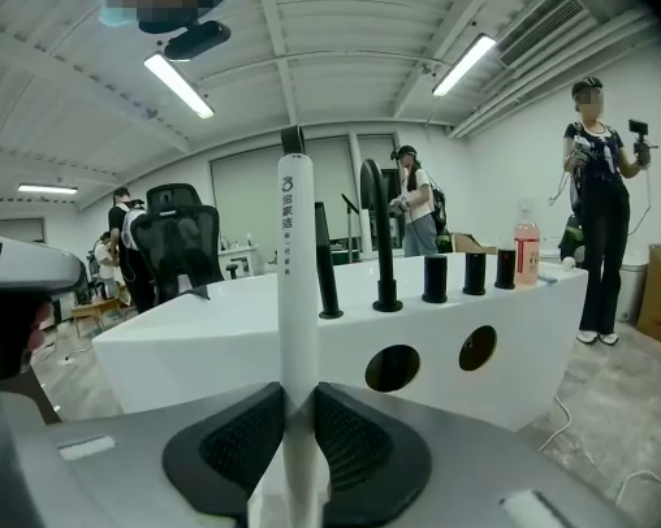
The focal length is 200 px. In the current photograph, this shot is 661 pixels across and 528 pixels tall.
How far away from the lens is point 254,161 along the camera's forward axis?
3.132 meters

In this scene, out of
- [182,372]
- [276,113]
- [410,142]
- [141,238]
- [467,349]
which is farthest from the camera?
[410,142]

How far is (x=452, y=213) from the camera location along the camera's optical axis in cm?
338.9

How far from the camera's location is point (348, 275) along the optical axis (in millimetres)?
931

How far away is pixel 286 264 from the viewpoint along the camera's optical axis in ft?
0.342

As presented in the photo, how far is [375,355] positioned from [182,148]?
389.0 cm

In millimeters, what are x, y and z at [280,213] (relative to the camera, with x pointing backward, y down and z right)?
(-111, -30, -29)

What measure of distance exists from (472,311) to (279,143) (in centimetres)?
368.3

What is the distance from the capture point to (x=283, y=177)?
116 millimetres

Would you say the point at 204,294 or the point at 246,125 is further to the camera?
the point at 246,125

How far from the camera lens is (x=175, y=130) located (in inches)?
85.81

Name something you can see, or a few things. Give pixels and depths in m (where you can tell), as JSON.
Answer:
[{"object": "bathtub", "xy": [443, 336], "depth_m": 0.320}, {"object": "stick", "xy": [296, 286], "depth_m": 0.101}, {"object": "bottle", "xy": [523, 247]}]

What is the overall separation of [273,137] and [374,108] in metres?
1.778

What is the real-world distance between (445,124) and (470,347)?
4437 millimetres

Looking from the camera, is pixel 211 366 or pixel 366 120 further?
pixel 366 120

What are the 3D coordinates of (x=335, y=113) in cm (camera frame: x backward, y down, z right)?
(-291.3, -251.0, 14.3)

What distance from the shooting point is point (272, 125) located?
9.239 ft

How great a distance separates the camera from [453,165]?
332.5 centimetres
